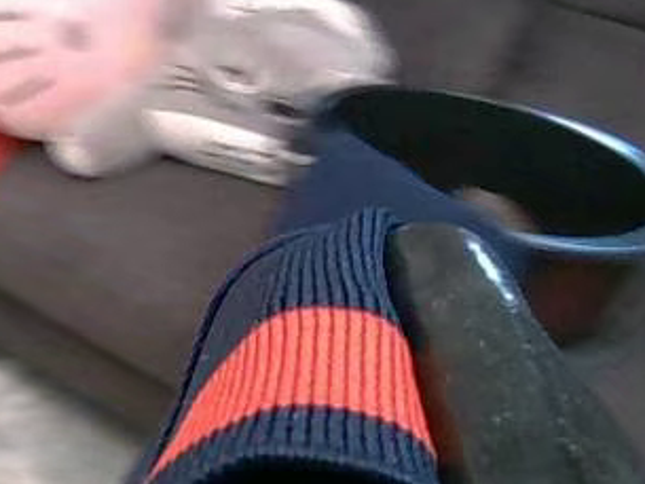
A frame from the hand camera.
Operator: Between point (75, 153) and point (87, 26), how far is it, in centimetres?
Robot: 16.9 centimetres
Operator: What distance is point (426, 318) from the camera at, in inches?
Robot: 2.7 inches
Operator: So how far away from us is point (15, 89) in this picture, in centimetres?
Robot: 106.7 centimetres
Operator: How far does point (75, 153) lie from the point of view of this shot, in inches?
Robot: 43.3 inches
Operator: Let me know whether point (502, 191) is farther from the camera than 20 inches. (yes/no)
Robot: yes
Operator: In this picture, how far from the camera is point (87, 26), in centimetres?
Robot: 111.7 centimetres
